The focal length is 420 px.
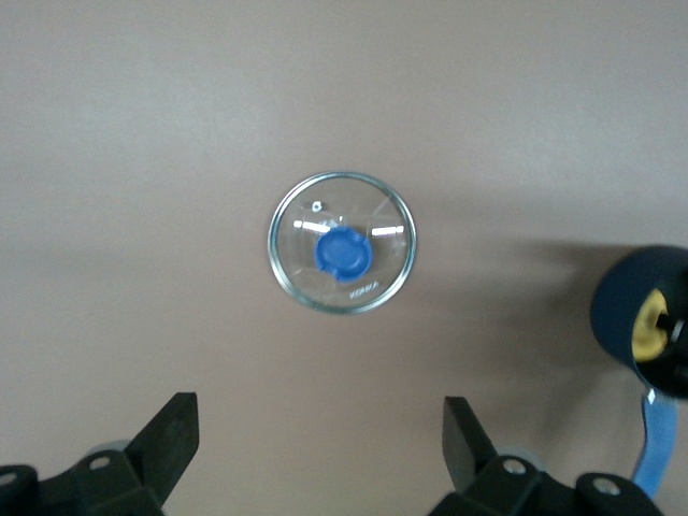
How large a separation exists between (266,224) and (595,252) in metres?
0.40

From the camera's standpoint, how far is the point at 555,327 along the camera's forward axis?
531 mm

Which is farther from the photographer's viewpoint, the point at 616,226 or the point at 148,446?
the point at 616,226

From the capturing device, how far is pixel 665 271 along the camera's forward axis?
0.44 metres

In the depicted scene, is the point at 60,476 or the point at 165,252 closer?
the point at 60,476

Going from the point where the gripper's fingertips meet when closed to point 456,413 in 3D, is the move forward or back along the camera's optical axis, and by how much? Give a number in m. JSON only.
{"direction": "back", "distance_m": 0.029}

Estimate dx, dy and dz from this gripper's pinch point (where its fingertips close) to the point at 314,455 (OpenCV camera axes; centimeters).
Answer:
(-3.5, 20.0, 40.1)

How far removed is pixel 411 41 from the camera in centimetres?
44.7

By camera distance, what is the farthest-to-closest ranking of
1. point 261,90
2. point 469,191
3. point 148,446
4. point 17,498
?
point 469,191
point 261,90
point 148,446
point 17,498

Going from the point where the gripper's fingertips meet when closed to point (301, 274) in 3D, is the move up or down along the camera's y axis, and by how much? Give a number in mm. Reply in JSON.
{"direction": "up", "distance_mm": 48}

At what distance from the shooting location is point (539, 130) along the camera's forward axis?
1.553ft

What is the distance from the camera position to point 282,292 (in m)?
0.51

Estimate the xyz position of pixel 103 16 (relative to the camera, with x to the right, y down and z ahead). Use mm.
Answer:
(-255, -258, 433)

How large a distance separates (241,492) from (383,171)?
0.48 m

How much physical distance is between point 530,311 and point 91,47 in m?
0.59

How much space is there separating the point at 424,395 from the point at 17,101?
58.6 centimetres

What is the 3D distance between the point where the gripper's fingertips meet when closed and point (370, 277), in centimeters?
35.0

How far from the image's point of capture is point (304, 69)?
0.45m

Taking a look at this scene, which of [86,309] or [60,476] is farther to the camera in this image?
[86,309]

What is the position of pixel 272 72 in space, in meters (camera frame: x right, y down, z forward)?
(-0.081, -0.207, 0.451)

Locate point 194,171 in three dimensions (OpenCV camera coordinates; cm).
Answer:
(-17.5, -10.4, 47.3)

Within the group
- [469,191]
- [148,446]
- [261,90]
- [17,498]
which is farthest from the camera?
[469,191]

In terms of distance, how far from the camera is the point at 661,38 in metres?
0.45

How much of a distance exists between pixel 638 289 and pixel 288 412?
44.2 centimetres

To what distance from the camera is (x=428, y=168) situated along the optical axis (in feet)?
1.58

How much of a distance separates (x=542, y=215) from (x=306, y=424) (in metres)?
0.40

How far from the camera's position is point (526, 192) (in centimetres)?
49.0
